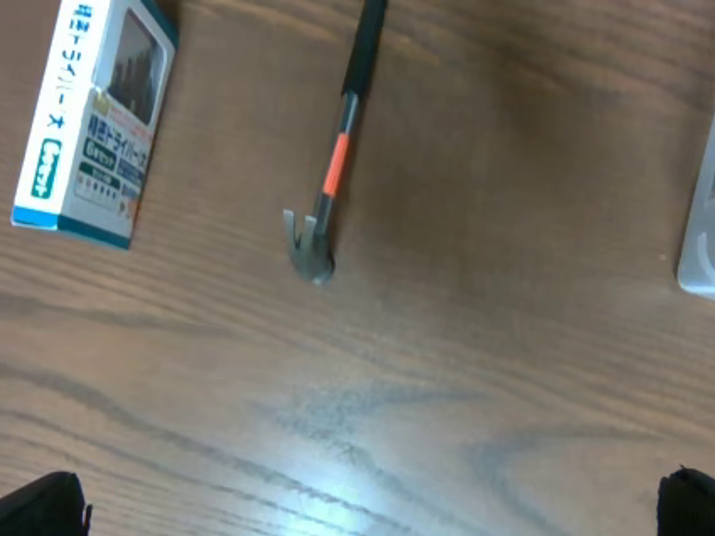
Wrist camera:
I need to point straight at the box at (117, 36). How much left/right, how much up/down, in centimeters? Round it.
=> left 13 and up 7
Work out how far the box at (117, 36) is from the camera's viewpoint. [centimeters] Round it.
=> 26
